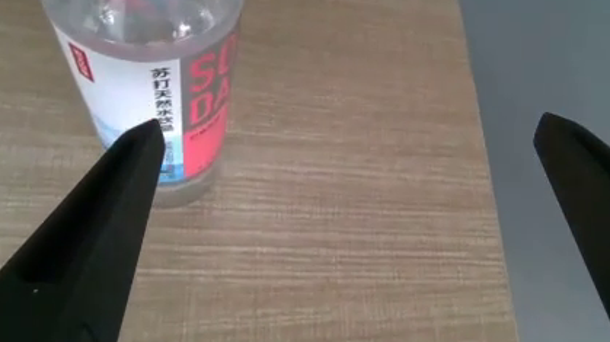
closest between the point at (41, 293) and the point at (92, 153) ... the point at (41, 293)
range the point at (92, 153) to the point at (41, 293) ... 215 millimeters
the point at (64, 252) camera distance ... 83 millimeters
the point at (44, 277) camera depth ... 80 millimeters
